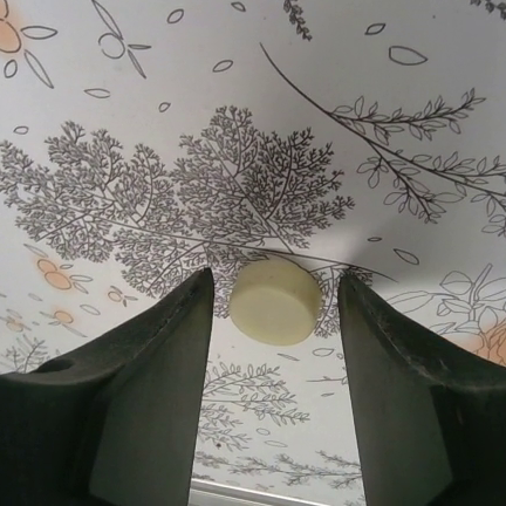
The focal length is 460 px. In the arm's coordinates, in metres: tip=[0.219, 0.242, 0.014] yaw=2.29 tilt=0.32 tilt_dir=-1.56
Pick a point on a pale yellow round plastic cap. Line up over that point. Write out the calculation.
Pale yellow round plastic cap: at (277, 298)
Spot straight below the gripper: (275, 282)
Gap right in the image ≈ 0.003 m
Gap up in the image ≈ 0.002 m
Image right, in the arm's axes = (cos(yaw), sin(yaw)) = (cos(2.29), sin(2.29)) = (-0.659, 0.752)
Image up, in the arm's axes = (-sin(yaw), cos(yaw)) = (-0.752, -0.659)
Move = gap right · image right + gap up · image up = 0.003 · (-0.659, 0.752) + 0.002 · (-0.752, -0.659) = (-0.003, 0.001) m
New position = tip + move = (0.219, 0.242) + (-0.003, 0.001) = (0.216, 0.243) m
Distance to move = √((-0.003)² + 0.001²) = 0.003 m
Lined up to begin with (within 0.02 m)? 0.003 < 0.02, so yes
